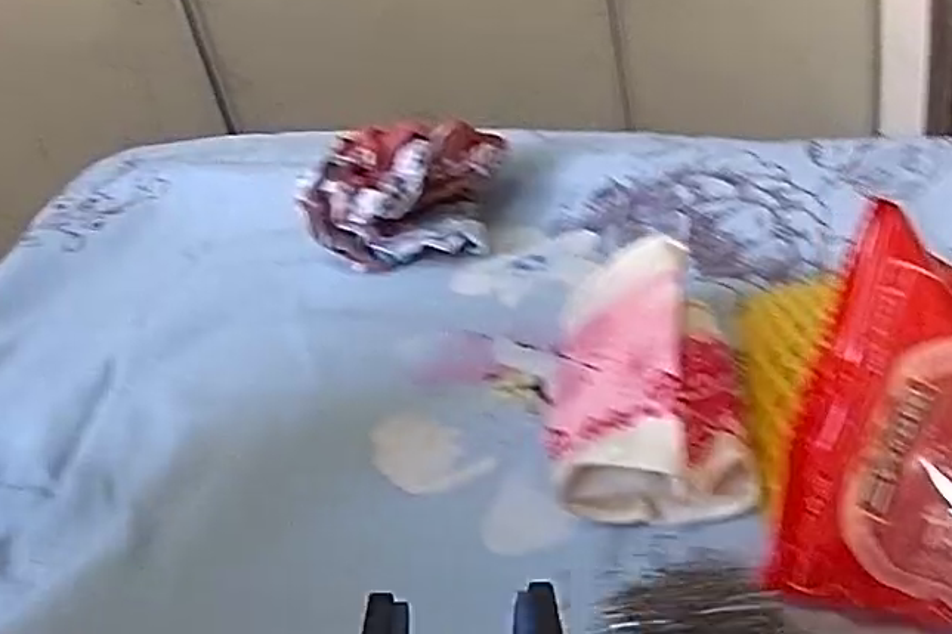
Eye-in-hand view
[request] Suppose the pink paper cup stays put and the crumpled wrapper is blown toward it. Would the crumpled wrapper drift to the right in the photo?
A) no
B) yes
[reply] B) yes
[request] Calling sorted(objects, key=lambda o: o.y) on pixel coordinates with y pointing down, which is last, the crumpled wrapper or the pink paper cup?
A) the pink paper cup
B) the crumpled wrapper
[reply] A) the pink paper cup
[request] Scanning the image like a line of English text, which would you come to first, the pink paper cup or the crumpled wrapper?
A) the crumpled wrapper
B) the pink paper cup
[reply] A) the crumpled wrapper
